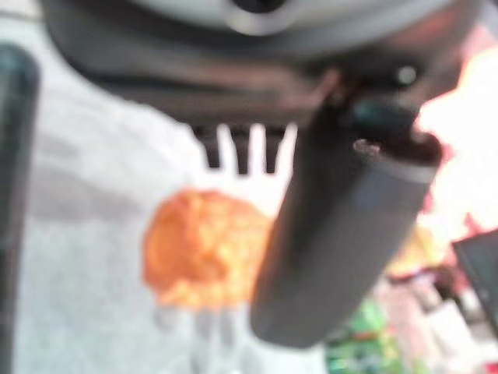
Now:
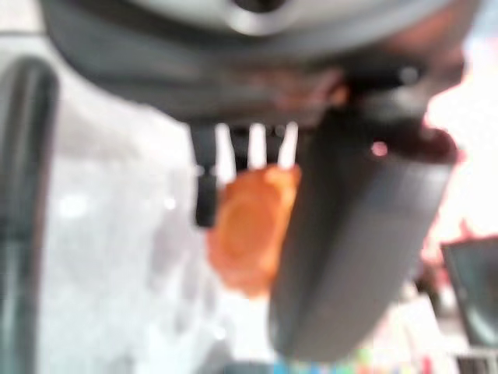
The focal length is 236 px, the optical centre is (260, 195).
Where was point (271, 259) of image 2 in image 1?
hidden
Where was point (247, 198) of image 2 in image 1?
hidden
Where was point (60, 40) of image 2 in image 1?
on the gripper
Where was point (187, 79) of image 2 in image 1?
on the gripper
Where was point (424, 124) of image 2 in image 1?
on the gripper
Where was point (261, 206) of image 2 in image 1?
hidden
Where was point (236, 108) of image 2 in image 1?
on the gripper
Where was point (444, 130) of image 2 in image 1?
on the gripper
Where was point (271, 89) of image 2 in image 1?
on the gripper
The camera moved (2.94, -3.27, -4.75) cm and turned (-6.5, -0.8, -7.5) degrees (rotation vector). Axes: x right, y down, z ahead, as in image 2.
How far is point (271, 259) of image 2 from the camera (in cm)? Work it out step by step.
Match in image 1: hidden, so can't triangulate
Estimated depth ≈ 12.4 cm
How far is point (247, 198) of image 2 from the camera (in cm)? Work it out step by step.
Match in image 1: hidden, so can't triangulate
Estimated depth ≈ 14.8 cm
